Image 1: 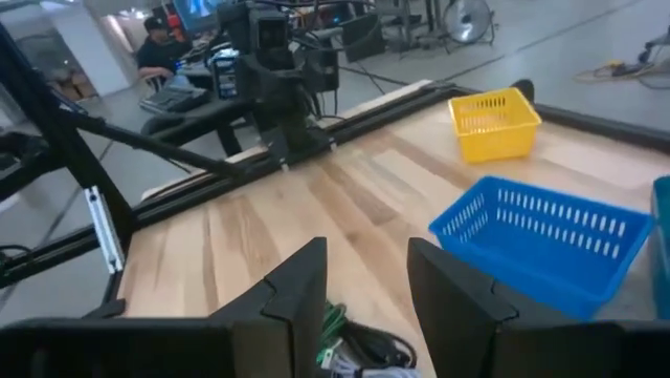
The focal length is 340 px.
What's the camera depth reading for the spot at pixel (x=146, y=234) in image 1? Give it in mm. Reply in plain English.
From the lens, the spot at pixel (x=146, y=234) in image 1 is about 610 mm away.
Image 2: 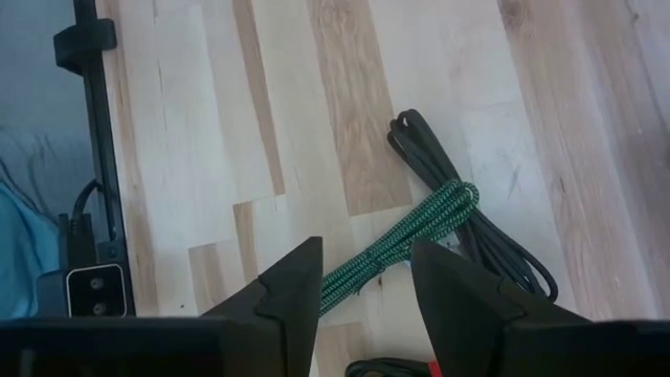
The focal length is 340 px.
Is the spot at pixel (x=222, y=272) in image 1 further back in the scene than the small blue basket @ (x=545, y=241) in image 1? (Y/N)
Y.
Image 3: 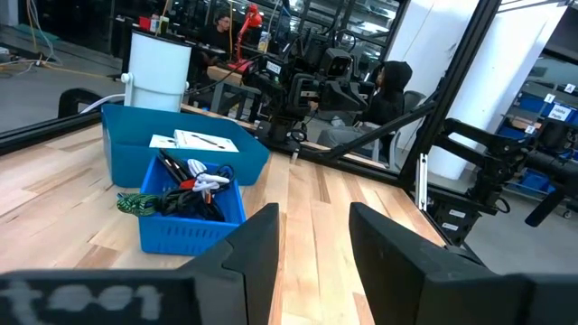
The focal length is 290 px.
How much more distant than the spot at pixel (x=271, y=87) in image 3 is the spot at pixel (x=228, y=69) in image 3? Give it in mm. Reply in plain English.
The camera's distance to the spot at pixel (x=228, y=69) in image 3 is greater than its distance to the spot at pixel (x=271, y=87) in image 3 by 1334 mm.
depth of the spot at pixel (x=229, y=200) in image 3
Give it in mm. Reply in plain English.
Measured from the camera, the spot at pixel (x=229, y=200) in image 3 is 391 mm away.
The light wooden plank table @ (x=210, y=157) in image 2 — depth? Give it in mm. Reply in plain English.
The image puts the light wooden plank table @ (x=210, y=157) in image 2 at a depth of 270 mm.
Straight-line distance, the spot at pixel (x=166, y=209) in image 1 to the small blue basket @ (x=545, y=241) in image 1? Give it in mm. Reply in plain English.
Straight-line distance, the spot at pixel (x=166, y=209) in image 1 to the small blue basket @ (x=545, y=241) in image 1: 611 mm.
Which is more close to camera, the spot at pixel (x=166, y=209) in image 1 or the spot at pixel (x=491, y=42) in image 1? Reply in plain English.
Looking at the spot at pixel (x=166, y=209) in image 1 and the spot at pixel (x=491, y=42) in image 1, the camera sits closer to the spot at pixel (x=166, y=209) in image 1.
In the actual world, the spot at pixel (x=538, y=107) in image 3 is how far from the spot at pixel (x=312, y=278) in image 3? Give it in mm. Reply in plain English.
The vector from the spot at pixel (x=538, y=107) in image 3 to the spot at pixel (x=312, y=278) in image 3 has a length of 4744 mm.
